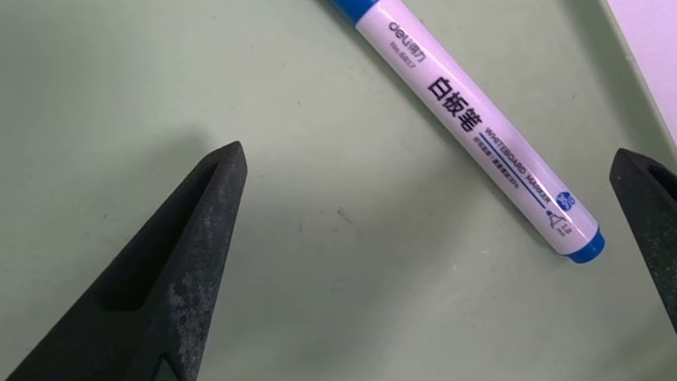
Q1. Now find how far the marker at 466,120 is from the green tray at 91,50. In centimeters, please. No need to be exact.
A1. 11

Q2. As seen in the photo, which lies farther from the camera: the marker at 466,120 or the point at 614,270?
A2. point at 614,270

Q3. i need the depth for the green tray at 91,50
In centimeters, please. No need to be exact.
A3. 15

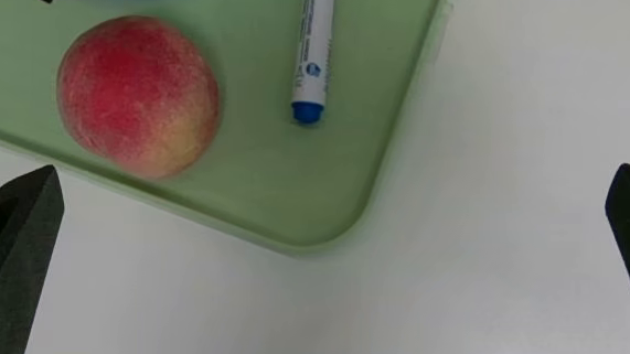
Q4. Now find how far the point at 414,269 is from the point at 609,325. In centimeters, please. No need to be exact.
A4. 9

Q5. i need the depth for the point at 609,325
In centimeters, please. No need to be exact.
A5. 32

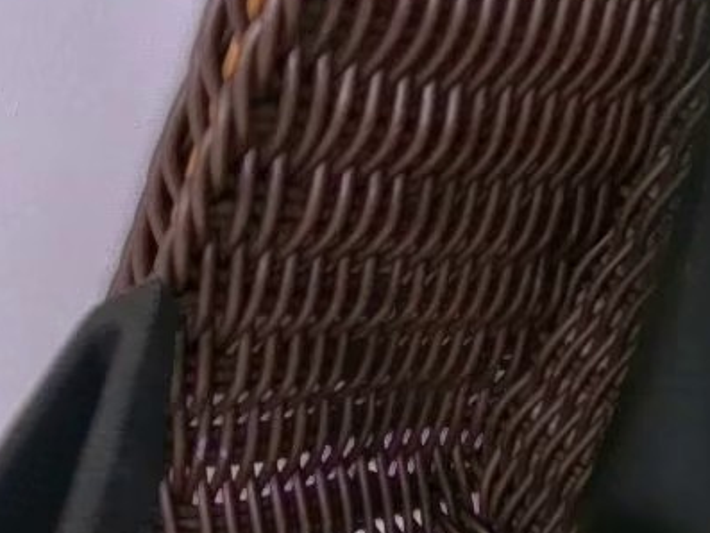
Q6. Now find how far the point at 315,228 is from the point at 240,494. In centimeters, please. No need to be exact.
A6. 6

Q7. i need the depth for the point at 290,38
In centimeters, please. No need to be exact.
A7. 17

